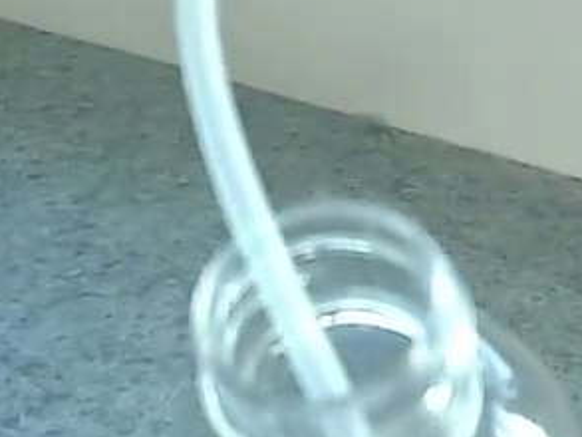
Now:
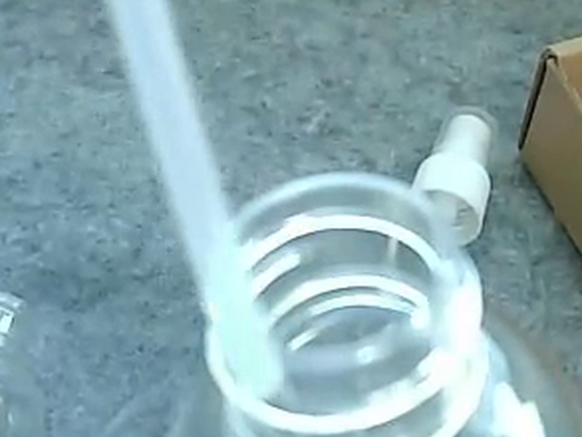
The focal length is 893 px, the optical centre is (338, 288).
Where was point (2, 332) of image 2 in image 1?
out of view
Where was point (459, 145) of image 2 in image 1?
out of view
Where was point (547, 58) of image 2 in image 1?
out of view
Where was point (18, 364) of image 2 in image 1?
out of view
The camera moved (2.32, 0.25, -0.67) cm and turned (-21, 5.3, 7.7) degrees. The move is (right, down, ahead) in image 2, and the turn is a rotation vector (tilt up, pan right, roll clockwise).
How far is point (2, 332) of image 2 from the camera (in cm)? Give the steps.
Match in image 1: out of view, so can't triangulate
Depth by eye ≈ 24.2 cm
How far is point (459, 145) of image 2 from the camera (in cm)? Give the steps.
Match in image 1: out of view, so can't triangulate
Depth by eye ≈ 26.3 cm
